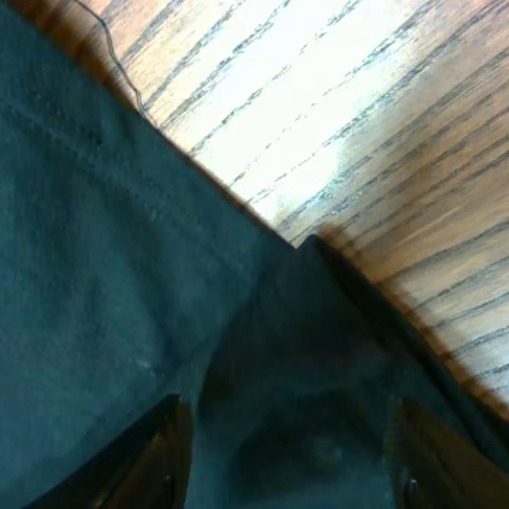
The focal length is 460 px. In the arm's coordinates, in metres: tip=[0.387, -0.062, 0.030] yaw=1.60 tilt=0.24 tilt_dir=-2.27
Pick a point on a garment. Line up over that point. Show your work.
Garment: pixel (67, 289)
Spot straight below the gripper: (309, 346)
Offset right in the image ≈ -0.074 m
Offset up in the image ≈ 0.012 m
Image right, in the arm's axes = (cos(yaw), sin(yaw)) = (cos(1.60), sin(1.60)) = (-0.029, 1.000)
Image up, in the arm's axes = (-sin(yaw), cos(yaw)) = (-1.000, -0.029)
Move = offset right × image right + offset up × image up = -0.074 × (-0.029, 1.000) + 0.012 × (-1.000, -0.029) = (-0.010, -0.074) m
Target = tip + move = (0.387, -0.062) + (-0.010, -0.074) = (0.377, -0.136) m
Length of the move = √((-0.010)² + (-0.074)²) = 0.075 m
Lined up before moving (within 0.02 m)? 0.075 ≥ 0.02, so no
